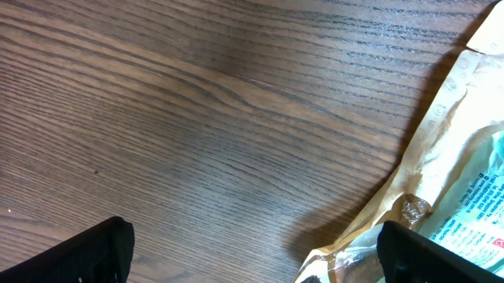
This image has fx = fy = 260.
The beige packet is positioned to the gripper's right.
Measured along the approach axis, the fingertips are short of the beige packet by 4.9 cm.
